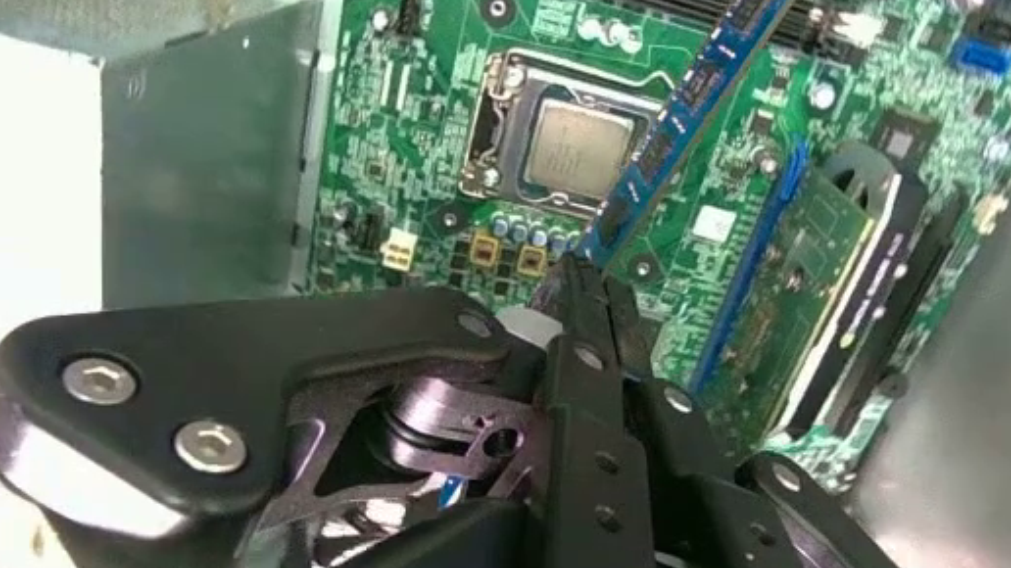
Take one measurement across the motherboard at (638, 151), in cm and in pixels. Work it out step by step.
Actual size: about 24.5 cm
Edge pixels: (327, 113), (1008, 197)
Apparent size = sqrt((1008 - 327)^2 + (197 - 113)^2) = 686 px
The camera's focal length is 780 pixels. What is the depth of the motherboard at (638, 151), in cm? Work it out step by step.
Distance = focal length * actual size / apparent size = 780 * 24.5 / 686 = 27.9 cm
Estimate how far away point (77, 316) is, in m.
0.079
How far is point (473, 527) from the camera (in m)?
0.085
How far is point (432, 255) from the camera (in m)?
0.296
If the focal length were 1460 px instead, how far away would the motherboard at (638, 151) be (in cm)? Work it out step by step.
Distance = focal length * actual size / apparent size = 1460 * 24.5 / 686 = 52.1 cm
